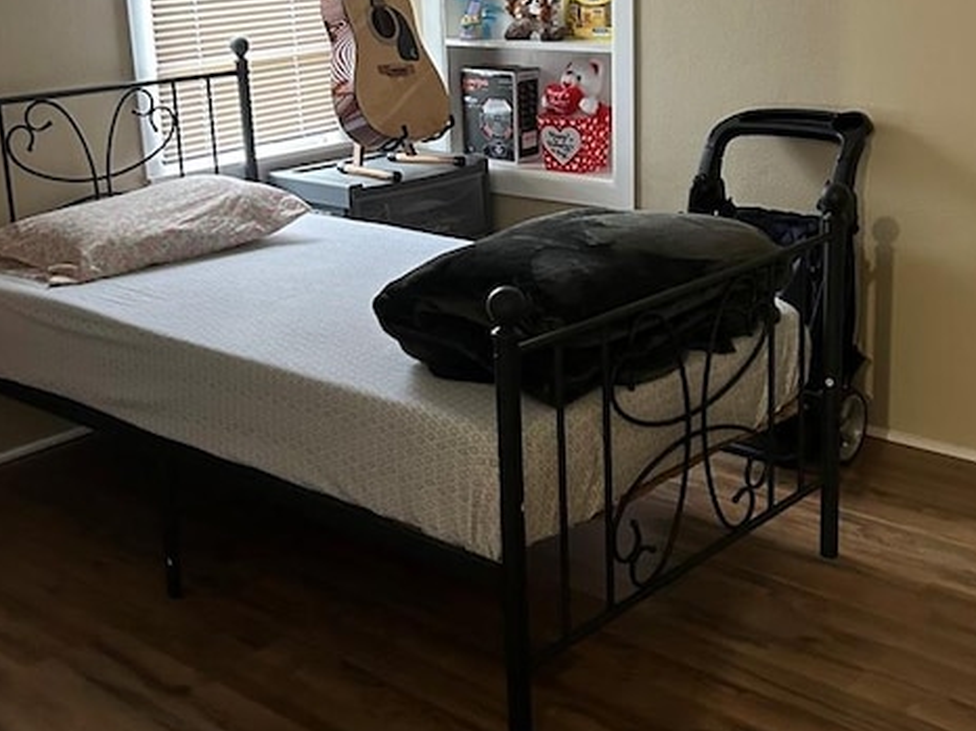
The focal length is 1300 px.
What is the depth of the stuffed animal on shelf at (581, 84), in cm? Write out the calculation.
Edge pixels: (585, 60), (585, 115)
Physical size: about 18.8 cm
Apparent size = 115 - 60 = 55 px
Distance from the camera = focal length * physical size / apparent size = 1300 * 18.8 / 55 = 444.4 cm
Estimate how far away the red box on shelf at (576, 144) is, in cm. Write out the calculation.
Edge pixels: (540, 139), (612, 139)
Physical size: about 24.7 cm
Apparent size = 612 - 540 = 72 px
Distance from the camera = focal length * physical size / apparent size = 1300 * 24.7 / 72 = 446.0 cm
